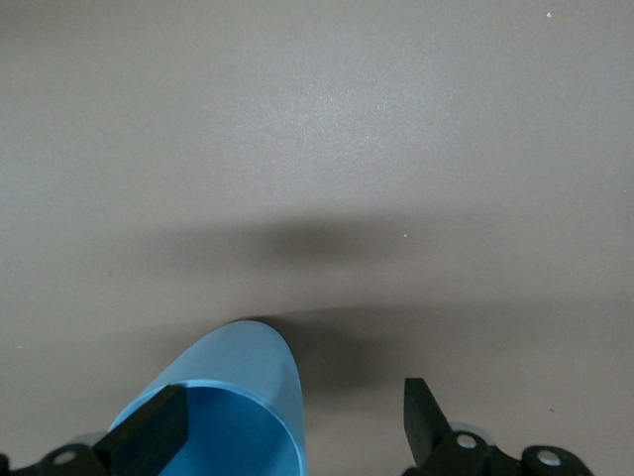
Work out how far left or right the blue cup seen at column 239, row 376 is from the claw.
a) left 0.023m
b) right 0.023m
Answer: a
